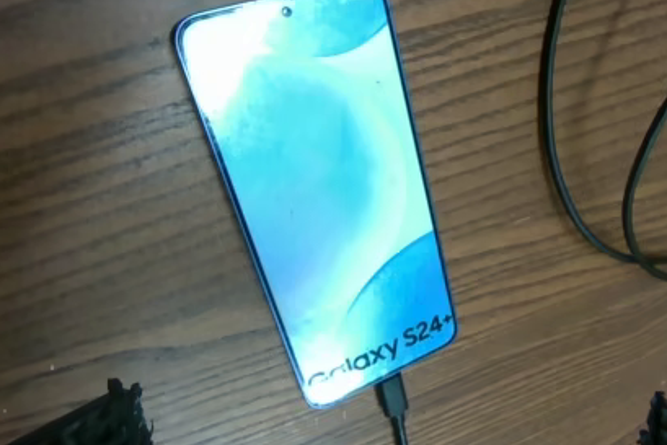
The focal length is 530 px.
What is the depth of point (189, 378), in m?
0.20
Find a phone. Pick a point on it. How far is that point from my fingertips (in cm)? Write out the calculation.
Where the fingertips would meet: at (395, 421), depth ~ 9.5 cm
Phone: at (289, 56), depth ~ 18.0 cm
Ahead = object depth - fingertip depth = 18.0 - 9.5 = 8.5 cm
Right of the fingertips ~ -3.7 cm
Down from the fingertips ~ -9.4 cm
Distance = sqrt(ahead**2 + right**2 + down**2) = sqrt(8.5**2 + (-3.7)**2 + (-9.4)**2) = 13.2 cm
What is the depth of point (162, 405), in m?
0.20
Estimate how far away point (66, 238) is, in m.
0.17
